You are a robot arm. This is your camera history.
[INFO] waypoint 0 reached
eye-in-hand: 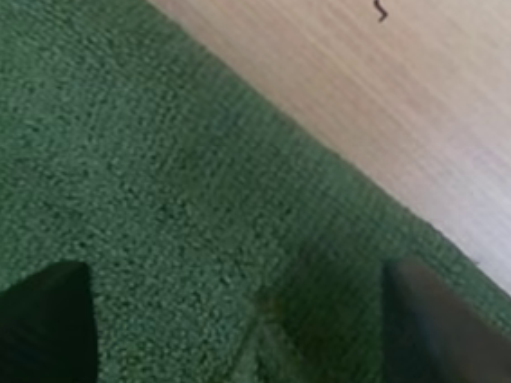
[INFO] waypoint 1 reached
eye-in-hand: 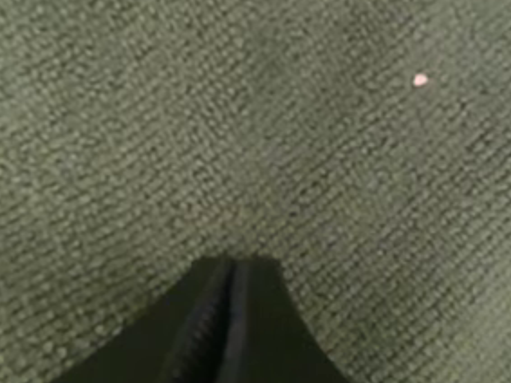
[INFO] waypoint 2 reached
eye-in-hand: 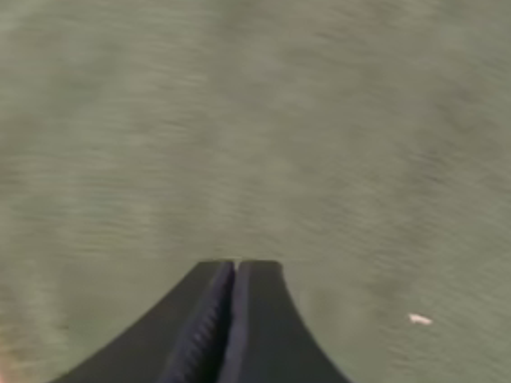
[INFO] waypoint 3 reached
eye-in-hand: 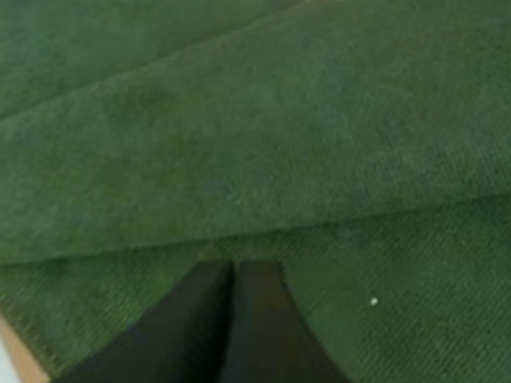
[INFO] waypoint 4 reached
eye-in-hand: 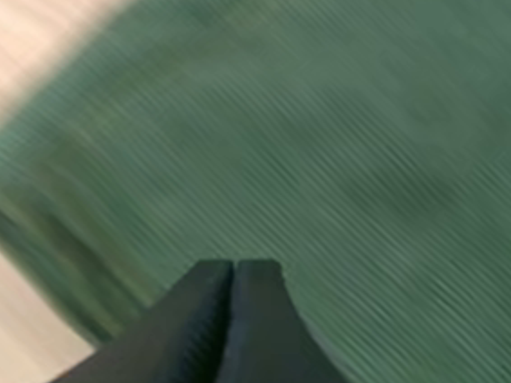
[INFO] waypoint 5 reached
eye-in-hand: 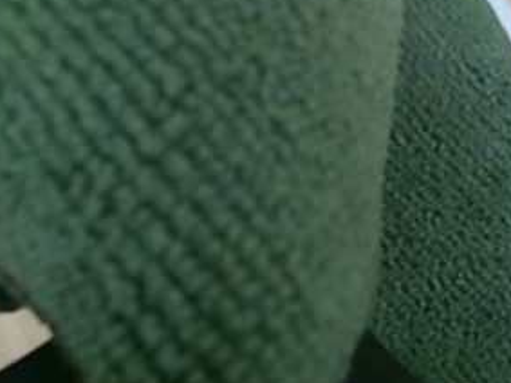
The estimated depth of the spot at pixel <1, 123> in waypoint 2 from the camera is 22.6 cm.
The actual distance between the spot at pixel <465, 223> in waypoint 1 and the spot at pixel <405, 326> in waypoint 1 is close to 2.7 cm.
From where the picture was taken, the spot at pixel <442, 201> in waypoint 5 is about 15.1 cm away.
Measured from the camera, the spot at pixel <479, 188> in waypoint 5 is 15.2 cm away.
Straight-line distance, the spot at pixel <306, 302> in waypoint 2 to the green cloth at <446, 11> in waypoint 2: 10.5 cm.
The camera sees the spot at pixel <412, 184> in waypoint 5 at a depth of 15.0 cm.
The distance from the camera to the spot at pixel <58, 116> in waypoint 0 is 15.1 cm.
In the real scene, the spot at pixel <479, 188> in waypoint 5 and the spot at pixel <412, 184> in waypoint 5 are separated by 1.5 cm, point to point.
